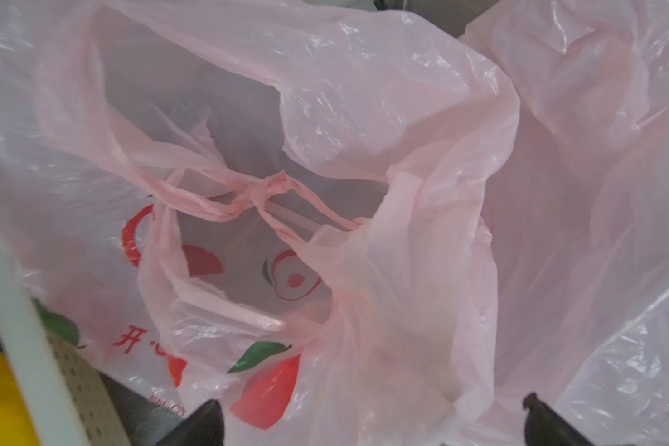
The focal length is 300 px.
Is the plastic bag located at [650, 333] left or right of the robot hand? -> right
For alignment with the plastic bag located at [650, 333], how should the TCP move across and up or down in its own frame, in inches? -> right 5.6 inches, down 1.0 inches
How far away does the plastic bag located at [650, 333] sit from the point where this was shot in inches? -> 6.4 inches
